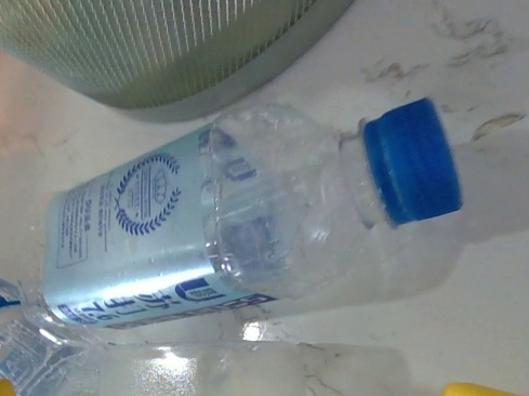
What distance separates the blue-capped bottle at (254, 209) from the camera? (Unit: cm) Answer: 12.2 centimetres
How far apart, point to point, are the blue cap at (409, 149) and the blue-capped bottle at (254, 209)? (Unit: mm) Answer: 43 millimetres
